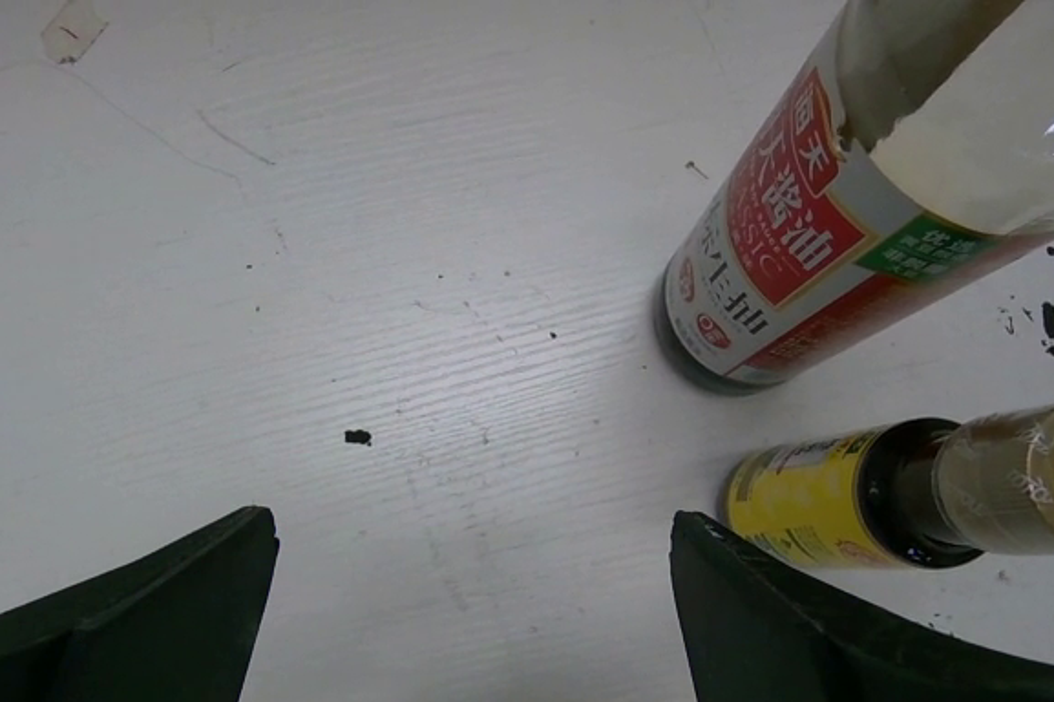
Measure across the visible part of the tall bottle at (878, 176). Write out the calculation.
Physical size ≈ 6.2 cm
Endpoints: (812, 51), (942, 297)
Size in the image = √((942 − 812)² + (297 − 51)²) = 278 px
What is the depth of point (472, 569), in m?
0.271
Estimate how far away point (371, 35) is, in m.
0.300
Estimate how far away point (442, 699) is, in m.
0.265
